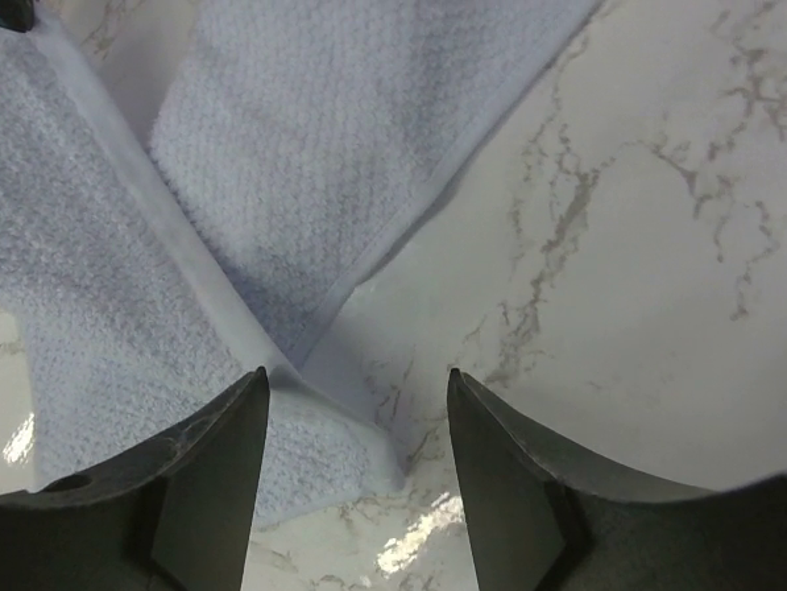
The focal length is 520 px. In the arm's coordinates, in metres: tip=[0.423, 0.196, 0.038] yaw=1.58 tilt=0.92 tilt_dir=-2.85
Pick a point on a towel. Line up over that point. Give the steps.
Towel: pixel (65, 224)
Spot straight below the gripper: (386, 378)
Error right in the image ≈ -0.103 m
Error up in the image ≈ 0.054 m
Image right, in the arm's axes = (cos(yaw), sin(yaw)) = (cos(1.58), sin(1.58)) = (-0.009, 1.000)
Image up, in the arm's axes = (-sin(yaw), cos(yaw)) = (-1.000, -0.009)
Move = error right × image right + error up × image up = -0.103 × (-0.009, 1.000) + 0.054 × (-1.000, -0.009) = (-0.053, -0.103) m
New position = tip + move = (0.423, 0.196) + (-0.053, -0.103) = (0.370, 0.093) m
Length of the move = √((-0.053)² + (-0.103)²) = 0.116 m
Lined up to begin with (within 0.02 m)? 0.116 ≥ 0.02, so no
